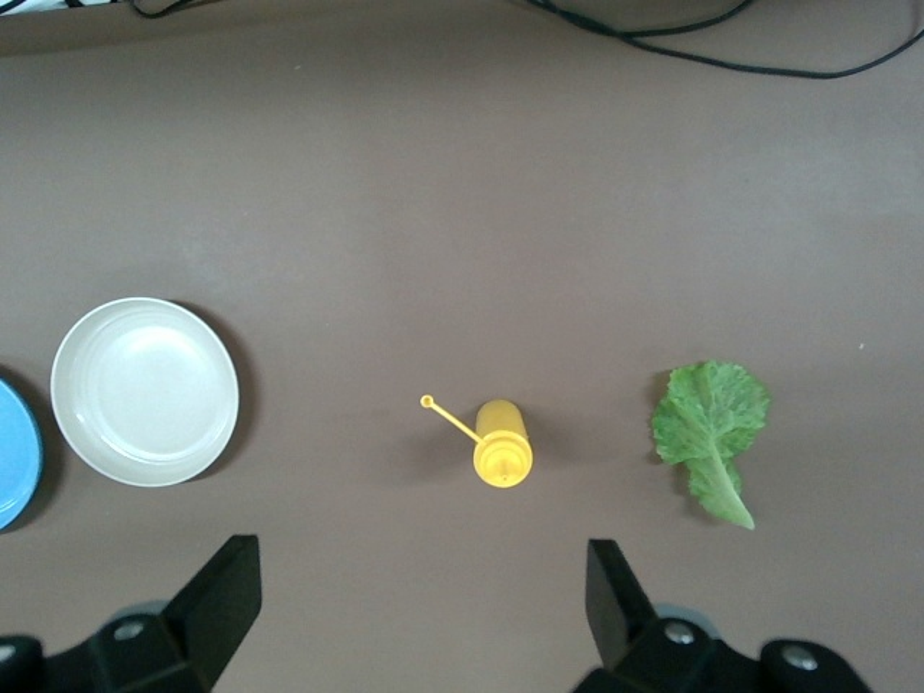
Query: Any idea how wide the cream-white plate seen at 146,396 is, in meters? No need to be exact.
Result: Best guess: 0.19 m.
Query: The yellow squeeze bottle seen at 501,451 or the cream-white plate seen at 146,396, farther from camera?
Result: The cream-white plate is the more distant one.
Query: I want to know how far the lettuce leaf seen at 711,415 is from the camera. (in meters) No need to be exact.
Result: Its depth is about 0.56 m.
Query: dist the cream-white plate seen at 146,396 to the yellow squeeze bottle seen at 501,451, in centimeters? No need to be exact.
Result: I'd say 40 cm.
